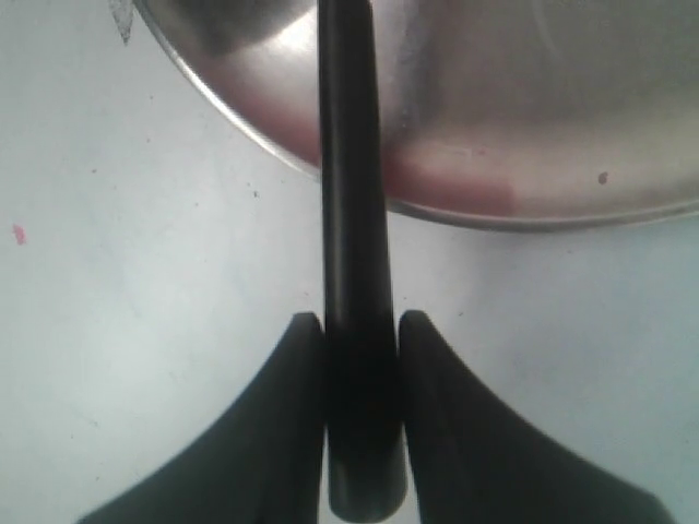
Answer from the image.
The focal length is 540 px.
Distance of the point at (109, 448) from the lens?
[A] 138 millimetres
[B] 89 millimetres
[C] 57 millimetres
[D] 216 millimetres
[D]
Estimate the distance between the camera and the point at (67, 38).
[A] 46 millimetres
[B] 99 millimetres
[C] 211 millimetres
[C]
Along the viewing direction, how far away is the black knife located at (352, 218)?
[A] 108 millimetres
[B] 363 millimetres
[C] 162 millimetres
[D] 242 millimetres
[A]
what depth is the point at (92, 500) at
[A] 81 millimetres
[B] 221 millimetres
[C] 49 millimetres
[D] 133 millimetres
[B]
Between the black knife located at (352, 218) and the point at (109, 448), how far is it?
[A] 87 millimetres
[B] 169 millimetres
[B]
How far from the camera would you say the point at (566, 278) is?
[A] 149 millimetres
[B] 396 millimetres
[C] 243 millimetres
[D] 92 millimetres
[A]
